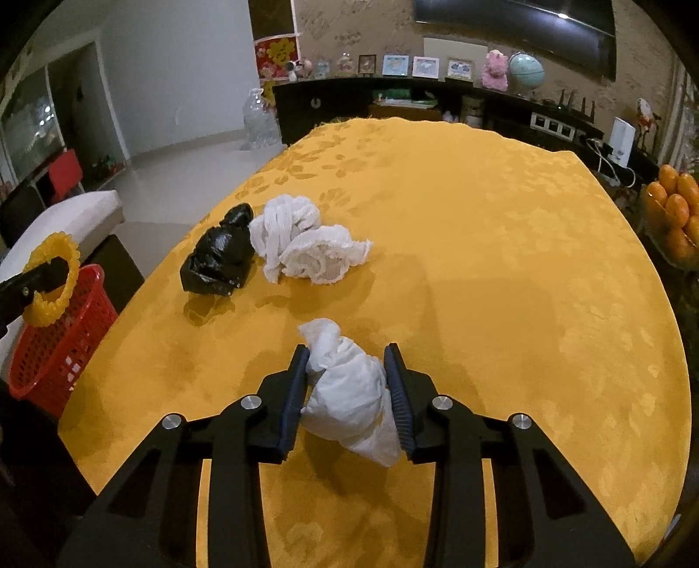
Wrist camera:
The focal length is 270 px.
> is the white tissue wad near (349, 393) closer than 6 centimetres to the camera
no
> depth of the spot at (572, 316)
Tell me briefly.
Estimated at 14.6 centimetres.
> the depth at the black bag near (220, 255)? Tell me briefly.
Maybe 17.1 centimetres.
